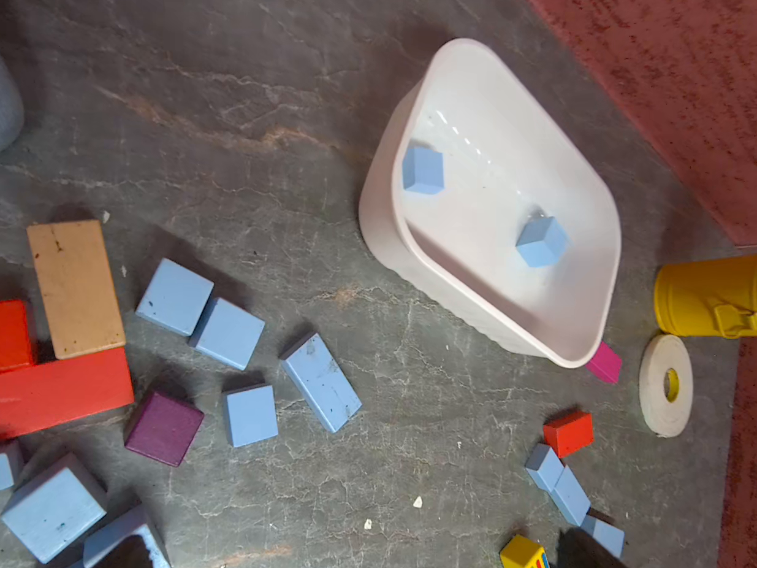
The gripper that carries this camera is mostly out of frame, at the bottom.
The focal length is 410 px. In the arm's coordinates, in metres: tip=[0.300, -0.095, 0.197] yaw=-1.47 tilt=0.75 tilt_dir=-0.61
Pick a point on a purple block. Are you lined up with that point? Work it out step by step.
Purple block: at (164, 427)
Spot straight below the gripper: (196, 427)
Error right in the image ≈ -0.021 m
Error up in the image ≈ 0.006 m
Image right, in the arm's axes = (cos(yaw), sin(yaw)) = (cos(-1.47), sin(-1.47)) = (0.101, -0.995)
Image up, in the arm's axes = (-sin(yaw), cos(yaw)) = (0.995, 0.101)
Move = error right × image right + error up × image up = -0.021 × (0.101, -0.995) + 0.006 × (0.995, 0.101) = (0.004, 0.022) m
Target = tip + move = (0.300, -0.095) + (0.004, 0.022) = (0.304, -0.073) m
Distance to move = √(0.004² + 0.022²) = 0.022 m
Lined up (within 0.02 m)? 0.022 ≥ 0.02, so no
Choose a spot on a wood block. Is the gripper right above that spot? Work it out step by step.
Wood block: at (75, 287)
Spot straight below the gripper: (196, 427)
Error right in the image ≈ -0.063 m
Error up in the image ≈ 0.072 m
Image right, in the arm's axes = (cos(yaw), sin(yaw)) = (cos(-1.47), sin(-1.47)) = (0.101, -0.995)
Image up, in the arm's axes = (-sin(yaw), cos(yaw)) = (0.995, 0.101)
Move = error right × image right + error up × image up = -0.063 × (0.101, -0.995) + 0.072 × (0.995, 0.101) = (0.065, 0.070) m
Target = tip + move = (0.300, -0.095) + (0.065, 0.070) = (0.365, -0.025) m
Distance to move = √(0.065² + 0.070²) = 0.096 m
Lined up (within 0.02 m)? 0.096 ≥ 0.02, so no
